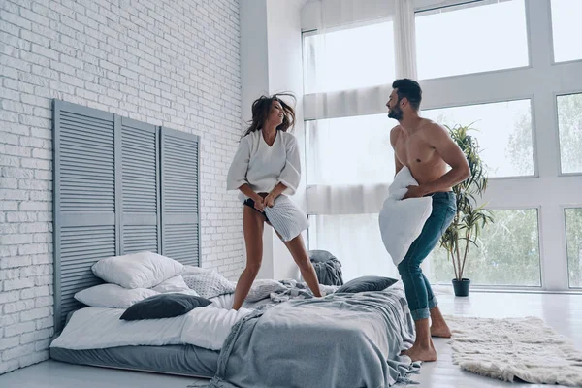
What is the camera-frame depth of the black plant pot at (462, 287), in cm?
506.6
